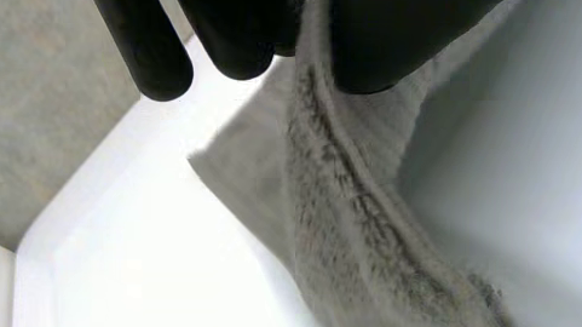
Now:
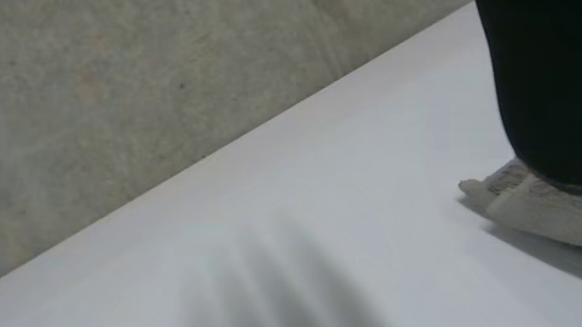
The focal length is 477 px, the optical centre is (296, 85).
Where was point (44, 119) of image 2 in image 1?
[16, 79]
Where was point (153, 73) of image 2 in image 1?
[94, 9]
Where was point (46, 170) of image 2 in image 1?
[37, 120]
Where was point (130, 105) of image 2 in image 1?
[86, 43]
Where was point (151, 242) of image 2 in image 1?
[155, 141]
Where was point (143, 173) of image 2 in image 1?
[120, 96]
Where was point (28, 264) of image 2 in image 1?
[56, 197]
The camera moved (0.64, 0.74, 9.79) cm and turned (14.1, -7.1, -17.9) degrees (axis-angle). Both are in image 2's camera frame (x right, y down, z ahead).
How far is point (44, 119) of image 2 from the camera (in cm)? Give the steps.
Match in image 1: (16, 79)
Lens distortion: small
Without the rotation = (16, 79) rotated by (-14.1, 7.1, 17.9) degrees = (85, 120)
Parallax in x = 85 − 44 = 41 px
Pixels from centre = 85 − 296 = -211 px
Depth = (focal length × move right − pixels from centre × move ahead) / parallax = (477 × 0.64 − (-211) × 9.79) / 41 = (305.28 − (-2065.69)) / 41 = 2370.97 / 41 = 57.8 cm
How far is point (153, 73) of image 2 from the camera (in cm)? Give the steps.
Match in image 1: (94, 9)
Lens distortion: small
Without the rotation = (94, 9) rotated by (-14.1, 7.1, 17.9) degrees = (177, 80)
Parallax in x = 177 − 153 = 24 px
Pixels from centre = 177 − 296 = -119 px
Depth = (focal length × move right − pixels from centre × move ahead) / parallax = (477 × 0.64 − (-119) × 9.79) / 24 = (305.28 − (-1165.01)) / 24 = 1470.29 / 24 = 61.3 cm
